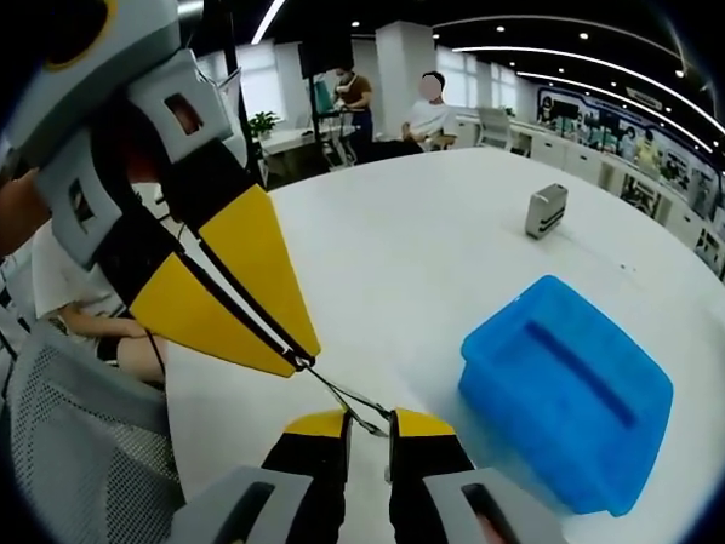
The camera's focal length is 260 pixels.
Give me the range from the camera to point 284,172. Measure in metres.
That's 2.346 metres.
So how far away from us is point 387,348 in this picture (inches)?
About 8.1 inches.
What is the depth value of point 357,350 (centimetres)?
Roughly 20.7 centimetres from the viewpoint.
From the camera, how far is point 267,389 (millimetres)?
Around 182 millimetres.
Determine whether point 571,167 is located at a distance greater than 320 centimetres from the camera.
no
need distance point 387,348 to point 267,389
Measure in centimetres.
It's about 10.6 centimetres.
